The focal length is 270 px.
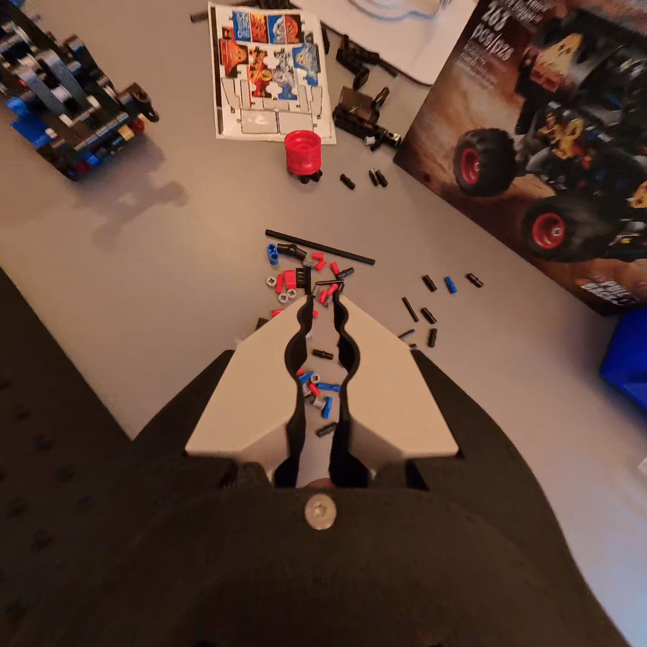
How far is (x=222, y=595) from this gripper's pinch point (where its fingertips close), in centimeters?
12.6

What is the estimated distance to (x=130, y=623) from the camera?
0.038 metres

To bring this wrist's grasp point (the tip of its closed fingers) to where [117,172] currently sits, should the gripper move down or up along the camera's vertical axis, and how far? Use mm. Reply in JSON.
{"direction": "up", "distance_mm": 104}

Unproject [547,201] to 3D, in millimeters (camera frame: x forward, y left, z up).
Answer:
(215, -177, 96)

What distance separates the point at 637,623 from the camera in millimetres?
212

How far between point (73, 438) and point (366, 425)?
7.19 inches

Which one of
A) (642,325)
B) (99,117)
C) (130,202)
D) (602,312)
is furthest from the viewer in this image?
(602,312)

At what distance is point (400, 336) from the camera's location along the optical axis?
0.228m

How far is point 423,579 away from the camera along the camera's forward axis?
42mm

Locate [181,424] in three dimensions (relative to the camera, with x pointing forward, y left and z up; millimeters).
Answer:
(69, 36, -26)

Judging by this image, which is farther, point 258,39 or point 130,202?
point 258,39

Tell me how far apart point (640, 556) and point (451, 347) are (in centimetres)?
23.0

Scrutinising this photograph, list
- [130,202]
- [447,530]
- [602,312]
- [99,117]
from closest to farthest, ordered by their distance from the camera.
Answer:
1. [447,530]
2. [99,117]
3. [130,202]
4. [602,312]

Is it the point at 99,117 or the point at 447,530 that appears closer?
the point at 447,530

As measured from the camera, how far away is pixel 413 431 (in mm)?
68

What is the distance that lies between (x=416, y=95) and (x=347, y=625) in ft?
1.284

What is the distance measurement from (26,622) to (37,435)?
8.9 cm

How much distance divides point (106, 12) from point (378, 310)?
0.356m

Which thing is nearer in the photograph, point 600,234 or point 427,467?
point 427,467

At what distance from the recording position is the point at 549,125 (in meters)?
0.178

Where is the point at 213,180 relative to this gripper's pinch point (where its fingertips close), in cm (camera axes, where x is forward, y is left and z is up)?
(7.4, 9.2, 10.5)

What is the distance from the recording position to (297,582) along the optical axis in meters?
0.041

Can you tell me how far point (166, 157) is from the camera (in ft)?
0.731

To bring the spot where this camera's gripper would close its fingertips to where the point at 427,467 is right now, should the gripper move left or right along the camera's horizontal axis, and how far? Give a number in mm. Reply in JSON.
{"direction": "right", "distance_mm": 23}

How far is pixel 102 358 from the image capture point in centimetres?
18.4

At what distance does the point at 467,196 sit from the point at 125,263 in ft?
0.959

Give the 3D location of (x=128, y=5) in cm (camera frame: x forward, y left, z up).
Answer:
(24.5, 17.6, 28.7)
